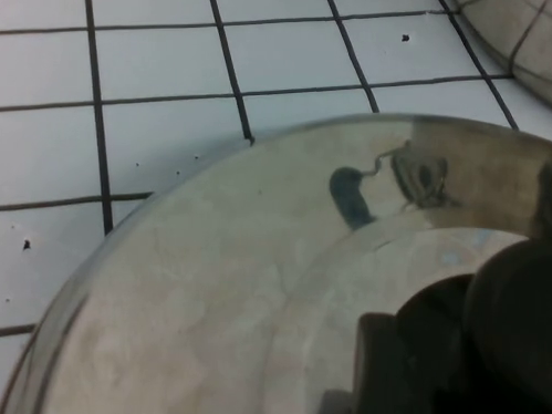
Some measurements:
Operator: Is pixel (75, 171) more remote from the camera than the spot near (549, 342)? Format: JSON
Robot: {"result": true}
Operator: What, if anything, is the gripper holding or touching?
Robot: It is not clear from this view whether the gripper is holding or touching anything, as the dark shapes at the lower right cannot be told apart with certainty.
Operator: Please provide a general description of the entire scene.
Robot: A shiny, round metal object with a curved rim fills much of the view and rests on a white cloth patterned with a grid of black lines and small dark specks. Dark, rounded black shapes cover the lower right corner, and dark reflections are visible on the metal surface.
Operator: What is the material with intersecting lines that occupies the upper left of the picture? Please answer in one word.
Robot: Cloth
